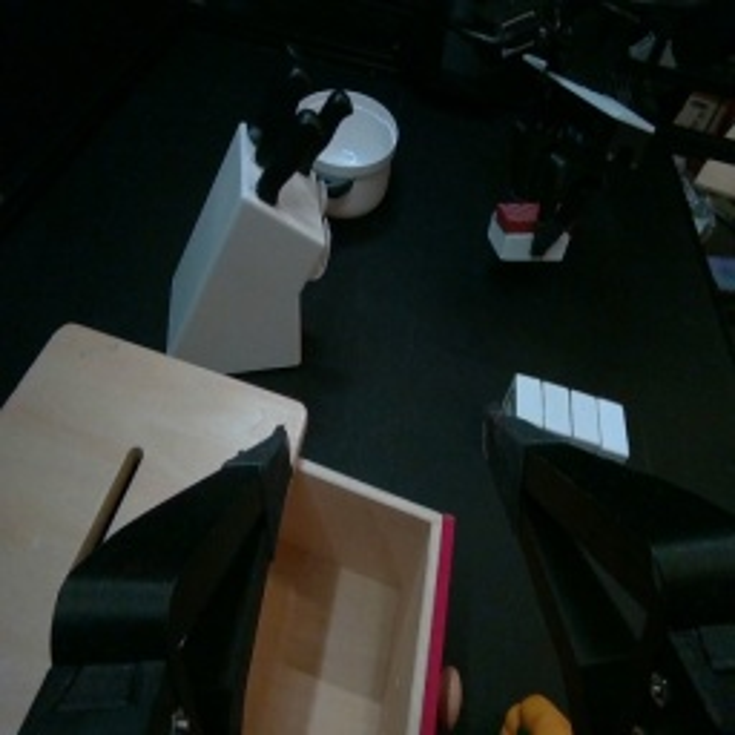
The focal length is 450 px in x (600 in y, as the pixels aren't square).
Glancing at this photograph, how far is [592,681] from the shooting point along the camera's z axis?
0.327 feet

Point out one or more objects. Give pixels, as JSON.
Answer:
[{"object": "cream wooden box", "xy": [119, 475]}]

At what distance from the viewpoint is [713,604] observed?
0.072 metres

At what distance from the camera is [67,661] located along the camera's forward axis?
68mm
